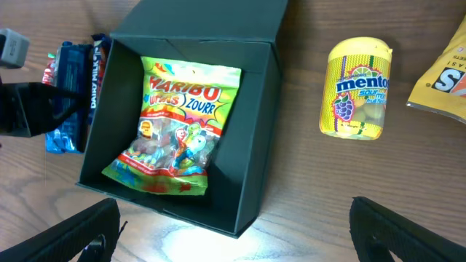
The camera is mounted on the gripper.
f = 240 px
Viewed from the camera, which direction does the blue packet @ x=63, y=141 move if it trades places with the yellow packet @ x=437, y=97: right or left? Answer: right
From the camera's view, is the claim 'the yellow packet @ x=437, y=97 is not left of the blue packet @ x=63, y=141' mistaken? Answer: no
